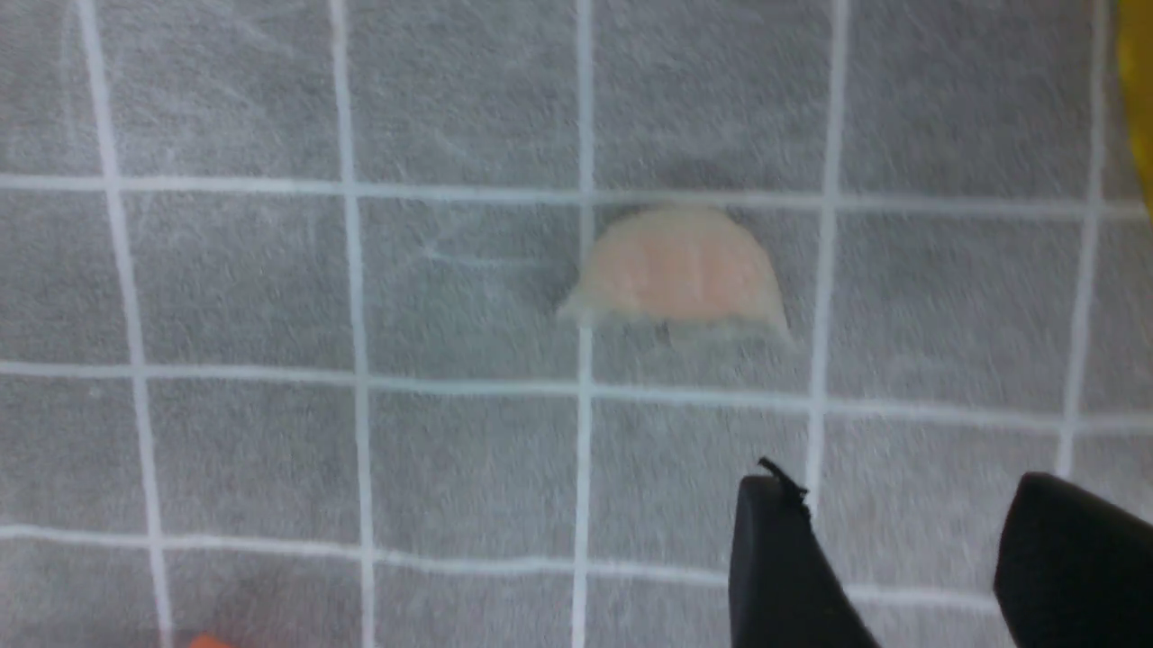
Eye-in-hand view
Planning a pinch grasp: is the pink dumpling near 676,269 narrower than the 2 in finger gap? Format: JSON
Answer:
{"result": true}
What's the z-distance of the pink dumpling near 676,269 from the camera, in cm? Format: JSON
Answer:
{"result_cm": 16}
